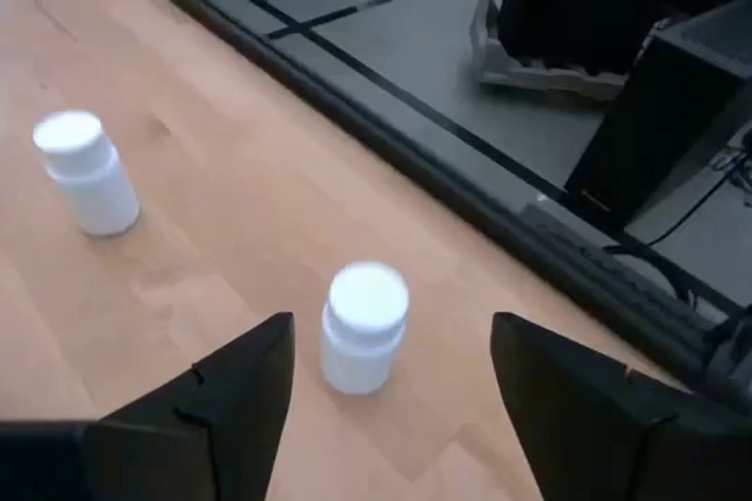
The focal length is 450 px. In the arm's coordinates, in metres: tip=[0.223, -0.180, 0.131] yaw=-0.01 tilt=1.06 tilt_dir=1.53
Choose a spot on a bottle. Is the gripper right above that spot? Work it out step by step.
Bottle: pixel (84, 167)
Going straight down, the gripper lands at: (352, 481)
Offset right in the picture ≈ -0.157 m
Offset up in the picture ≈ 0.145 m
Picture right, in the arm's axes = (cos(yaw), sin(yaw)) = (cos(-0.01), sin(-0.01)) = (1.000, -0.010)
Picture up, in the arm's axes = (-sin(yaw), cos(yaw)) = (0.010, 1.000)
Move = offset right × picture right + offset up × picture up = -0.157 × (1.000, -0.010) + 0.145 × (0.010, 1.000) = (-0.156, 0.147) m
Goal = tip + move = (0.223, -0.180) + (-0.156, 0.147) = (0.067, -0.033) m
Distance to move = √((-0.156)² + 0.147²) = 0.214 m
Lined up (within 0.02 m)? 0.214 ≥ 0.02, so no
